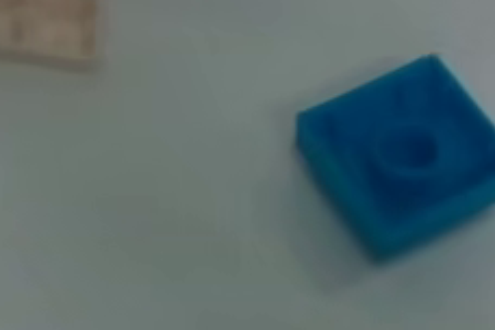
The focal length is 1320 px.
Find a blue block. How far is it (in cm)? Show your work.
Pixel: (407, 155)
Opposite edges: (328, 197), (482, 112)
Size in pixels = sqrt((482 - 328)^2 + (197 - 112)^2) = 176 px
Real size ≈ 3.4 cm
Depth = focal length * real size / size in pixels = 1320 * 3.4 / 176 = 25.5 cm
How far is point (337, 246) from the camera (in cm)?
25.6
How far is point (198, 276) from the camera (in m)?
0.253
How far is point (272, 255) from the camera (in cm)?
25.5
